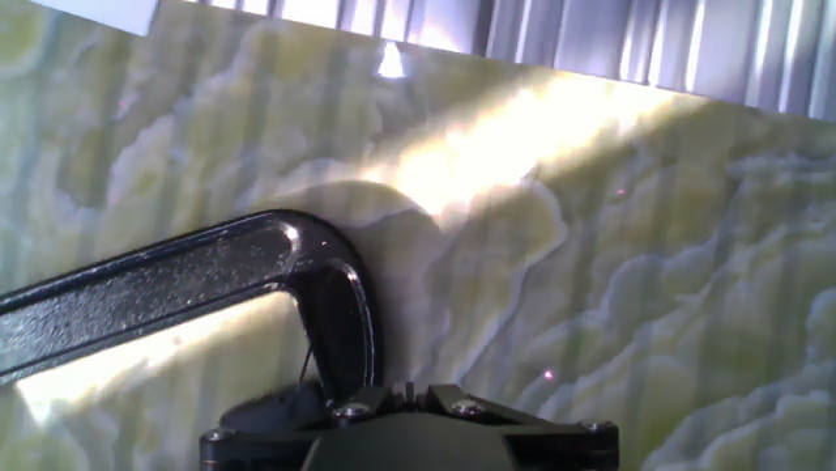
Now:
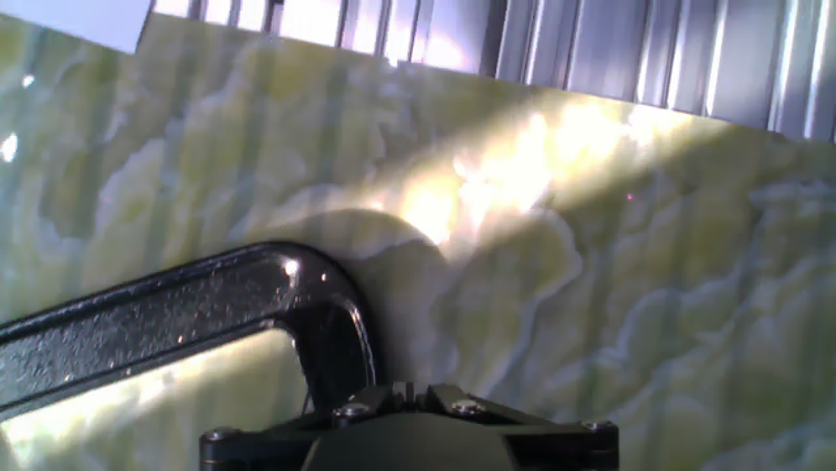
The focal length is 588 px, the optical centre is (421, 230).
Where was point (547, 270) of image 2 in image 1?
[535, 237]
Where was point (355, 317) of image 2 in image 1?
[354, 280]
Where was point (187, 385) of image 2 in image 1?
[196, 344]
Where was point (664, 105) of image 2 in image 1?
[646, 82]
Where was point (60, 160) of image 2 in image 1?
[76, 135]
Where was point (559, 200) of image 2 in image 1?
[546, 172]
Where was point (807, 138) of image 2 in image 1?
[782, 112]
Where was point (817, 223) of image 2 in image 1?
[790, 192]
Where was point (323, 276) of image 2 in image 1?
[324, 242]
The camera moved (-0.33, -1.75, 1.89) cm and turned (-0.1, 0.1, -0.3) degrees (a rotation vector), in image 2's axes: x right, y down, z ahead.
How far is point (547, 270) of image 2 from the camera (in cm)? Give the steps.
In image 1: (535, 237)
Lens distortion: small
Corrected for the turn = (535, 237) rotated by (0.1, -0.1, 0.3) degrees = (534, 237)
Disparity in y = 237 − 270 = -33 px
Pixels from centre = 237 − 230 = 7 px
Depth = (focal length × move down − pixels from centre × move ahead) / disparity = (588 × (-1.75) − 7 × 1.89) / (-33) = (-1029 − 13.23) / (-33) = -1042.23 / (-33) = 31.6 cm
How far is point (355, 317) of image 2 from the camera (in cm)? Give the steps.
In image 1: (354, 280)
Lens distortion: small
Corrected for the turn = (354, 280) rotated by (0.1, -0.1, 0.3) degrees = (353, 279)
Disparity in y = 279 − 317 = -38 px
Pixels from centre = 279 − 230 = 49 px
Depth = (focal length × move down − pixels from centre × move ahead) / disparity = (588 × (-1.75) − 49 × 1.89) / (-38) = (-1029 − 92.61) / (-38) = -1121.61 / (-38) = 29.5 cm
